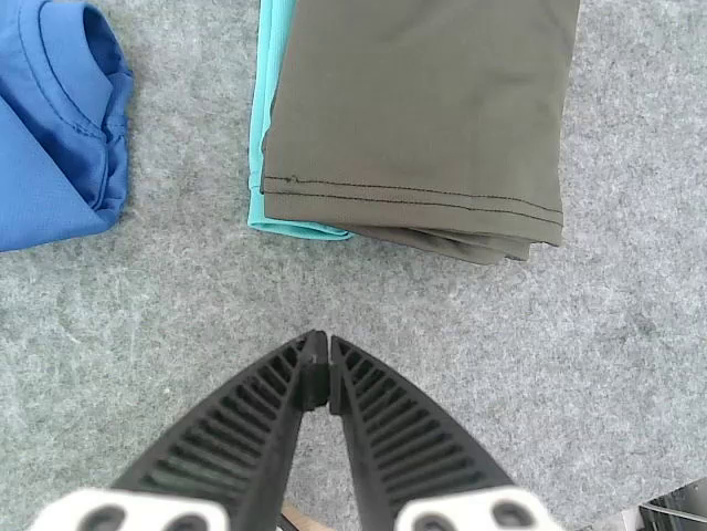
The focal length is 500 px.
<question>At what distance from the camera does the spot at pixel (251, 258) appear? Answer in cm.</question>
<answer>25.7 cm.</answer>
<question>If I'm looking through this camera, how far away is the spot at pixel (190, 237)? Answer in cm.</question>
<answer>25.0 cm.</answer>
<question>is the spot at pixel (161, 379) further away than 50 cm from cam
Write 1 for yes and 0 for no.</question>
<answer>0</answer>
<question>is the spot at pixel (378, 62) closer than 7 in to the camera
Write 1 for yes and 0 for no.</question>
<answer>0</answer>
